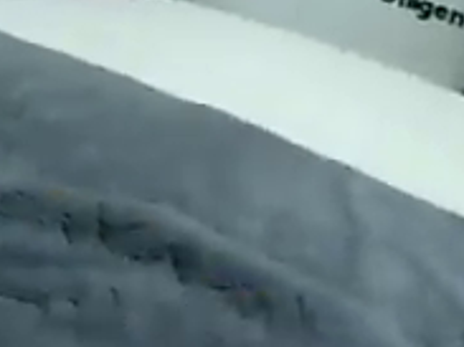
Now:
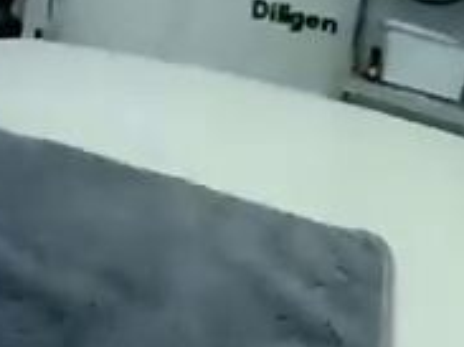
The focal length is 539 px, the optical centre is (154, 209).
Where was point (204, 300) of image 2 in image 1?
[390, 302]
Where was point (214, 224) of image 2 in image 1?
[387, 218]
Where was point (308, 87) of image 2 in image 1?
[433, 78]
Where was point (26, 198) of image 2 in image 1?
[195, 165]
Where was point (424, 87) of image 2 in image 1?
out of view
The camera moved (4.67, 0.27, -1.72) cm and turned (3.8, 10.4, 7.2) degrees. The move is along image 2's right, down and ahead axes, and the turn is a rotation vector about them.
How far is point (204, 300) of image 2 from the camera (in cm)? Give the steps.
Match in image 1: (390, 302)
Lens distortion: too large to triangulate
Estimated depth ≈ 25.8 cm
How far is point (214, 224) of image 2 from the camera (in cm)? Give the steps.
Match in image 1: (387, 218)
Lens distortion: too large to triangulate
Estimated depth ≈ 34.6 cm
